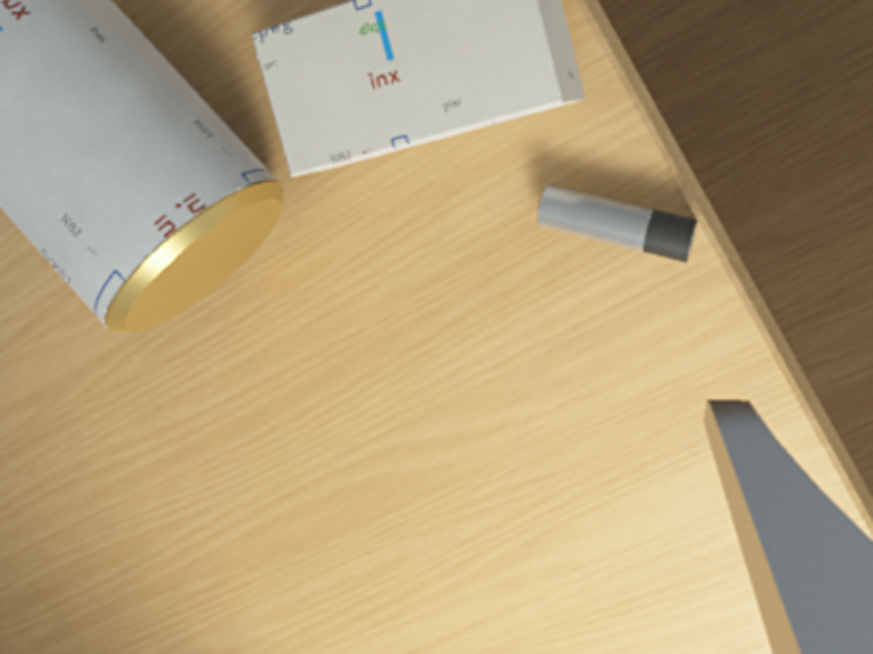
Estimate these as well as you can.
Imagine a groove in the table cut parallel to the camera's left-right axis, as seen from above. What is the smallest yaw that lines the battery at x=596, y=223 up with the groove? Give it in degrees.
11
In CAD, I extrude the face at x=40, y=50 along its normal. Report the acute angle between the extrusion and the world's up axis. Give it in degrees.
42
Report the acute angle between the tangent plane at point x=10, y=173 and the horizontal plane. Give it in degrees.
12
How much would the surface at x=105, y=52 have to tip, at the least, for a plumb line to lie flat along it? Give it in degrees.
22
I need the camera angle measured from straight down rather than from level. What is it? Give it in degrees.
25
